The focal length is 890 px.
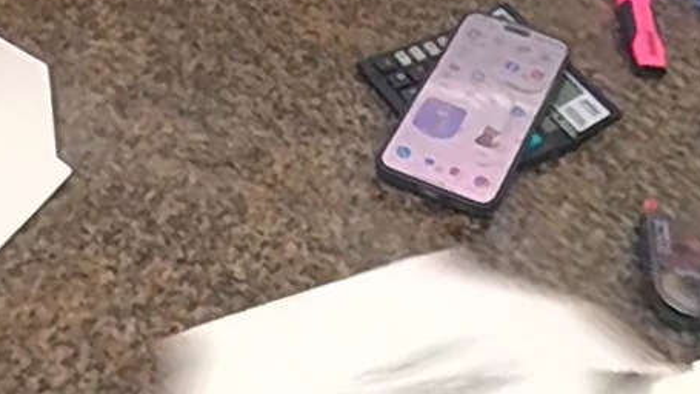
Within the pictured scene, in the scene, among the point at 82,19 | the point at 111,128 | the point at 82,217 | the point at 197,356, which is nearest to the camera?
the point at 197,356

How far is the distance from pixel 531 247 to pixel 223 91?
0.225 metres

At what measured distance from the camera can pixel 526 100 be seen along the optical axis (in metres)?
0.589

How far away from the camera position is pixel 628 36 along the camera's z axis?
2.260ft

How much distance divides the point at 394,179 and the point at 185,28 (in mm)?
194

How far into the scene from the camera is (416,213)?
1.809 ft

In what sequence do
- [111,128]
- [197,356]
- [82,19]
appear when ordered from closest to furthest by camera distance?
[197,356] < [111,128] < [82,19]

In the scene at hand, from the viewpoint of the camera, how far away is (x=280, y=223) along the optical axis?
0.530m

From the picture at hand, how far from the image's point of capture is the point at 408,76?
617mm

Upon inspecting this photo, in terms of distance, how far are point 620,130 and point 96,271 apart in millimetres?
365

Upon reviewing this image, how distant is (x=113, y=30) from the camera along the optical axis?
622mm

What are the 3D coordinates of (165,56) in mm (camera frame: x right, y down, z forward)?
(-128, -97, 613)

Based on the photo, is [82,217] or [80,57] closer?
[82,217]

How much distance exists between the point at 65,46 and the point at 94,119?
7.1 centimetres

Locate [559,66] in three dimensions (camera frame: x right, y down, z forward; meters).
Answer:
(0.139, -0.086, 0.612)

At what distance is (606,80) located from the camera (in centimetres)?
66.3

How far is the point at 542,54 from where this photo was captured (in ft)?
2.030

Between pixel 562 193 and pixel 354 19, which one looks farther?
pixel 354 19

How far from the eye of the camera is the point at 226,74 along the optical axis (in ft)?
2.003

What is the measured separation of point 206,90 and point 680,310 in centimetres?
32.5

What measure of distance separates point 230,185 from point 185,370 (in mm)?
213

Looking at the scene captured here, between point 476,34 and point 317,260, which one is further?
point 476,34

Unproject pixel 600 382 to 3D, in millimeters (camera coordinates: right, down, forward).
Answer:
(123, 91, 444)
